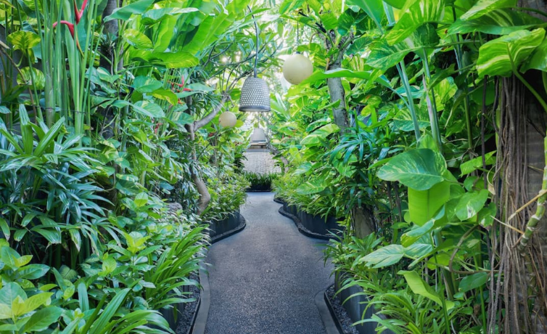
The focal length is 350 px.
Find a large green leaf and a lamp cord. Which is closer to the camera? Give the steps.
Large green leaf: at (495, 22), depth ≈ 155.8 cm
Lamp cord: at (257, 41), depth ≈ 411.7 cm
Depths: 155.8 < 411.7
Closer: large green leaf
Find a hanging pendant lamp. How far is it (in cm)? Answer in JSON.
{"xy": [255, 88], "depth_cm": 444.2}
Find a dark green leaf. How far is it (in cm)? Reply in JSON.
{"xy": [415, 169], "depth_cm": 170.2}
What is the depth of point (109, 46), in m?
2.626
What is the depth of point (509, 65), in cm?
150.4
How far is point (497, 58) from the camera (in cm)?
149.2
